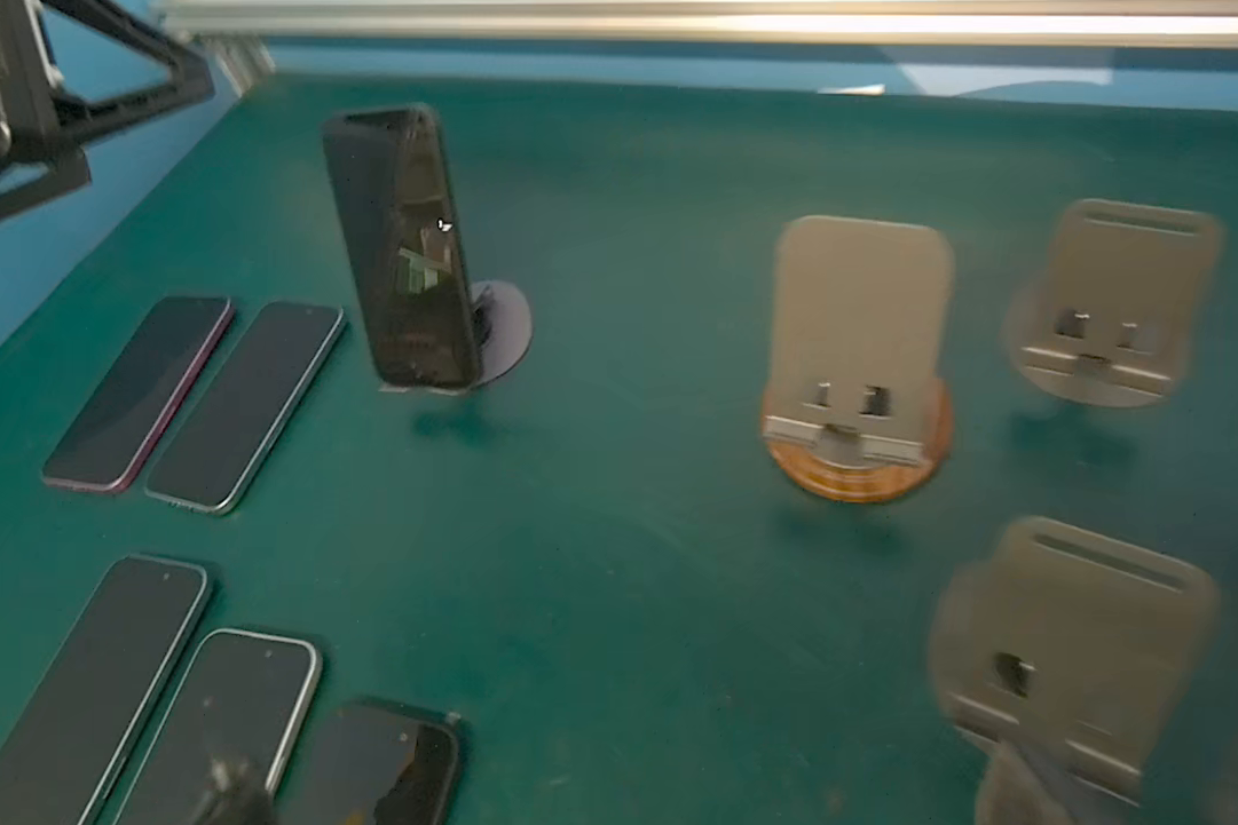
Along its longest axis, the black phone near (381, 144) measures 143 mm.
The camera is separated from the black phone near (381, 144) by 399 mm.
